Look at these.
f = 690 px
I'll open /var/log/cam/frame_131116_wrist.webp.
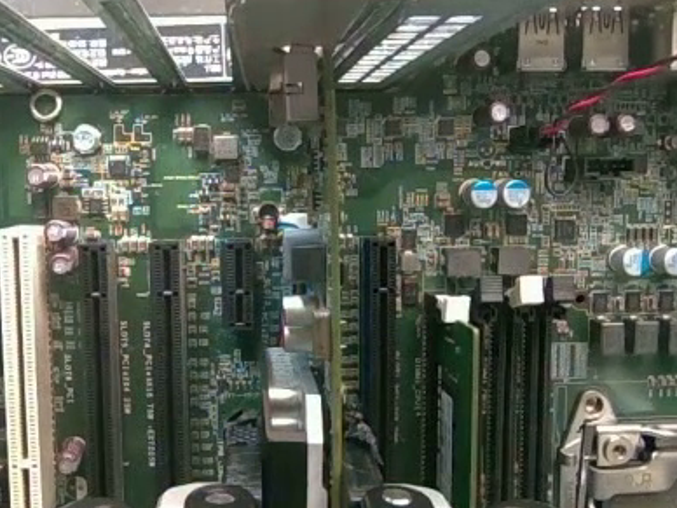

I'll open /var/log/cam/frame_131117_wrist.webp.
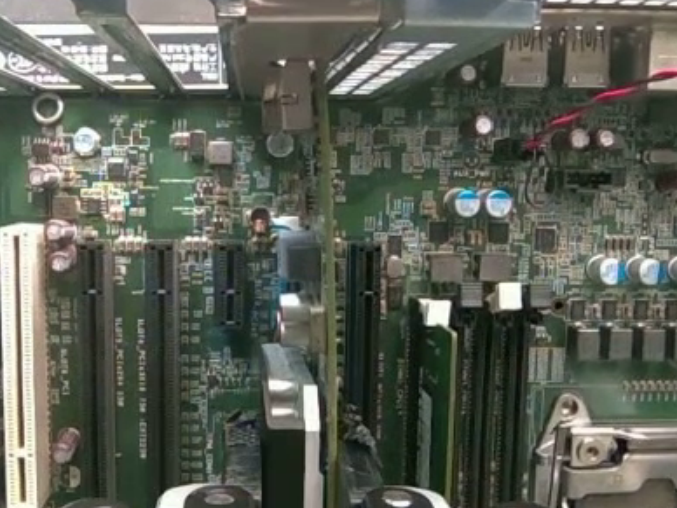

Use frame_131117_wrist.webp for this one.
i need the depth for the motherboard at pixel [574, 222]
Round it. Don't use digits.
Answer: twenty-two centimetres
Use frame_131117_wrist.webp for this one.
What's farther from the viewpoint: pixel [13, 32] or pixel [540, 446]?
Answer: pixel [540, 446]
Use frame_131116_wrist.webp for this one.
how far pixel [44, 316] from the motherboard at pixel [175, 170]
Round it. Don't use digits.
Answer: six centimetres
